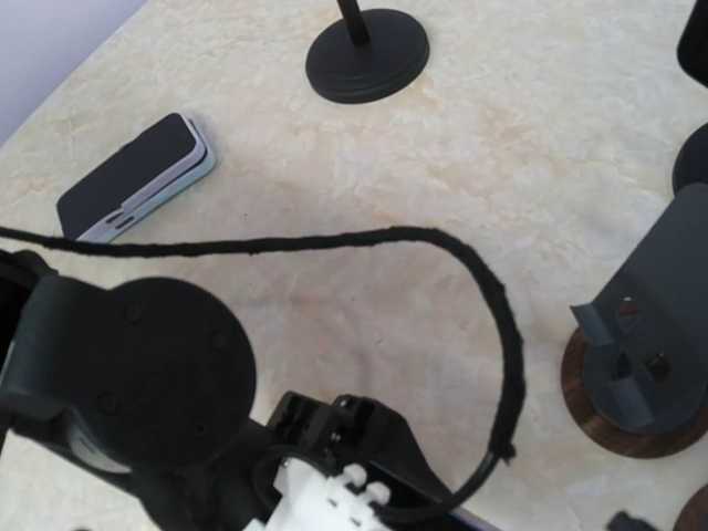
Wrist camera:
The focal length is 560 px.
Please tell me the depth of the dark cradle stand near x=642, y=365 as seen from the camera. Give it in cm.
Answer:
About 24.5 centimeters.
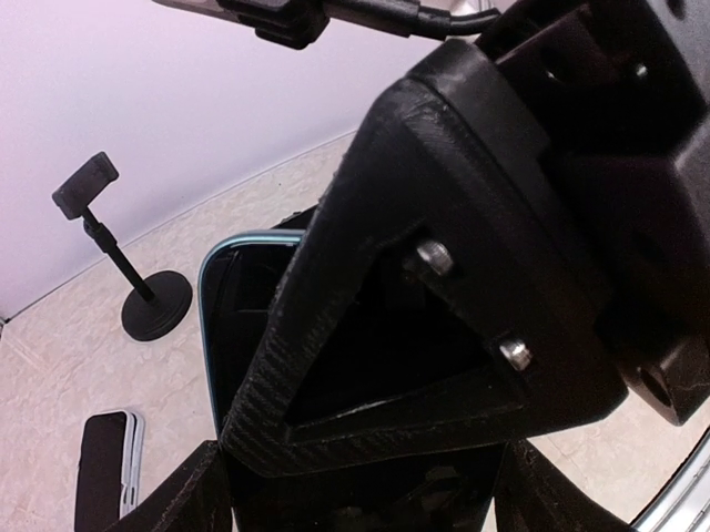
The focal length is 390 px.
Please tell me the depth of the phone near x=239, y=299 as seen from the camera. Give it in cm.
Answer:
About 8.0 centimeters.
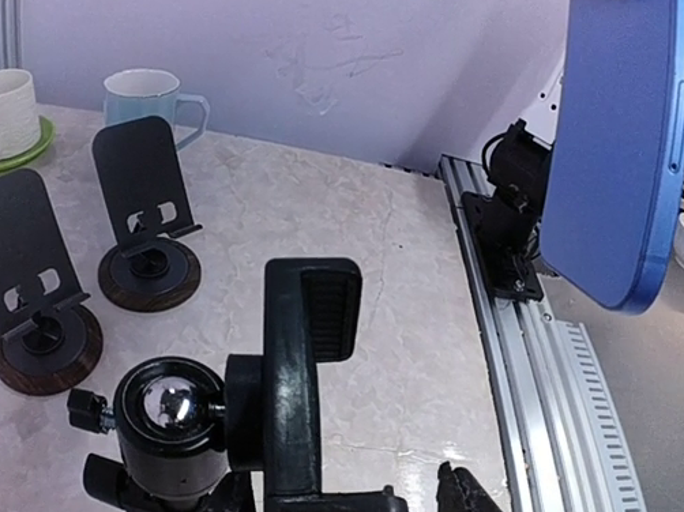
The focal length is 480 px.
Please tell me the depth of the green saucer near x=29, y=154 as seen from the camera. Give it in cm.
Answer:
About 48.1 centimeters.
